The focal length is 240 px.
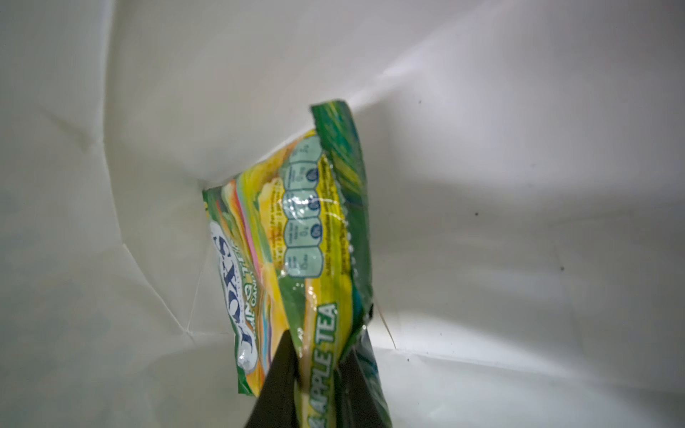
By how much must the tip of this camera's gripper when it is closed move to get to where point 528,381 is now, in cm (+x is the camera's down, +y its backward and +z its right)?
(3.2, -3.2, 10.4)

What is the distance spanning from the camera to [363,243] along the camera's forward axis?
0.08 m

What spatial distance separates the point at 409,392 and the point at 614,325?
0.11m

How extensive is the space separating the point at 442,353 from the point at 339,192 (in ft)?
0.46

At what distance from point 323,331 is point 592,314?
135 millimetres

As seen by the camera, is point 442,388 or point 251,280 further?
point 442,388

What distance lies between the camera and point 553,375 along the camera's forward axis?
122 mm

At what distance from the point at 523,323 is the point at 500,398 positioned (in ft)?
0.14

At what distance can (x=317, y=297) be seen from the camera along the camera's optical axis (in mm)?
80

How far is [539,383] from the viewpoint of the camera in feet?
0.41

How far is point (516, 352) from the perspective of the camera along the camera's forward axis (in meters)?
0.13

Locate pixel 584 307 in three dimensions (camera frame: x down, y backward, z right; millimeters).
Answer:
(42, -118, 125)

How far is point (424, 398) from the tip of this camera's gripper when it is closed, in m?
0.11

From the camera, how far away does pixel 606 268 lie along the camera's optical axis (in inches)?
4.45

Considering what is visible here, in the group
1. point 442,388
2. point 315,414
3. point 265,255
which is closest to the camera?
point 315,414

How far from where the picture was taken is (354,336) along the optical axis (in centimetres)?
8.1

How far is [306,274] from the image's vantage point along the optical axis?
8.1 centimetres

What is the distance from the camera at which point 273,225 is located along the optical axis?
0.09 meters

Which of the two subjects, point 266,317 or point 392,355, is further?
point 392,355

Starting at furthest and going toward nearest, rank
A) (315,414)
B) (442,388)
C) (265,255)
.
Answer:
(442,388)
(265,255)
(315,414)

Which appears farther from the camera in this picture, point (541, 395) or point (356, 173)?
point (541, 395)

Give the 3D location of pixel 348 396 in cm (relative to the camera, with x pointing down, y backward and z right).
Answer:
(4.7, -6.7, 0.5)

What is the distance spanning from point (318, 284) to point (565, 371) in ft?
0.45

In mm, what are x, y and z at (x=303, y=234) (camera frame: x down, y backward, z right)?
(6, -82, -10)

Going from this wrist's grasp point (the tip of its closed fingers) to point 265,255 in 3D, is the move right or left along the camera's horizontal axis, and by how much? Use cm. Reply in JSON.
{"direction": "left", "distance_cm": 2.7}

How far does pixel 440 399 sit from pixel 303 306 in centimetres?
13.2

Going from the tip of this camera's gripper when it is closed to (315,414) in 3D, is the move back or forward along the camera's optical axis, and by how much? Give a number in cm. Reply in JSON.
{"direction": "back", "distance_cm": 2.6}
